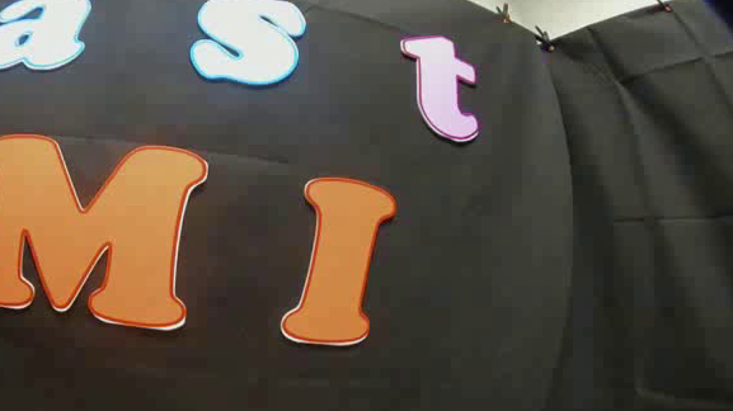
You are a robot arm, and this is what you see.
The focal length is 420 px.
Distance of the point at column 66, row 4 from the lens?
21.5in or so.
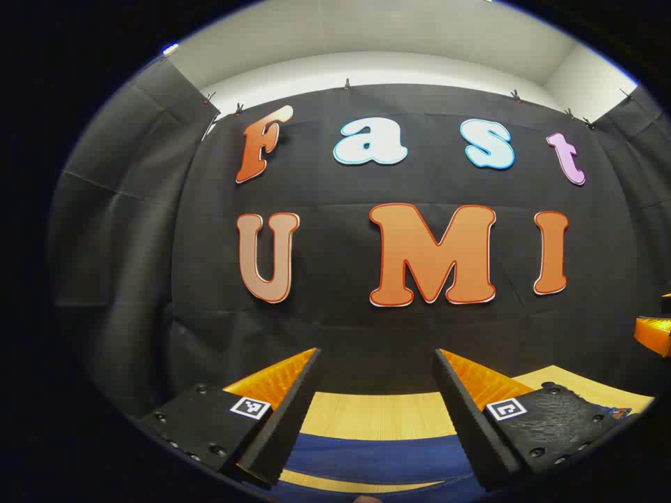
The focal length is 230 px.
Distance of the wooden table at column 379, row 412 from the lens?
20.8in or so.
